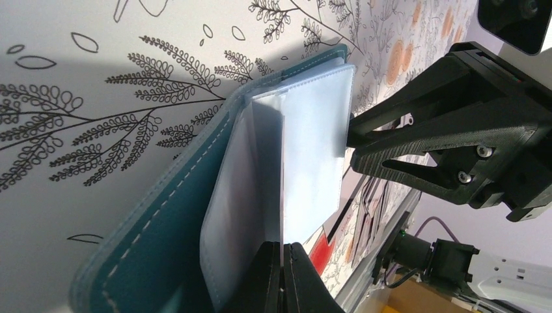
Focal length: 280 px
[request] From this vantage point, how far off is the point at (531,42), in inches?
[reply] 5.2
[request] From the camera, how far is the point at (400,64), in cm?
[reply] 26.3
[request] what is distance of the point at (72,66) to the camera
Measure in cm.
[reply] 6.0
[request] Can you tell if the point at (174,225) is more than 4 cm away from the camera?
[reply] Yes
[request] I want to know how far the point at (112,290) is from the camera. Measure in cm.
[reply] 6.4
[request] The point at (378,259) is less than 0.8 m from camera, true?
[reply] Yes
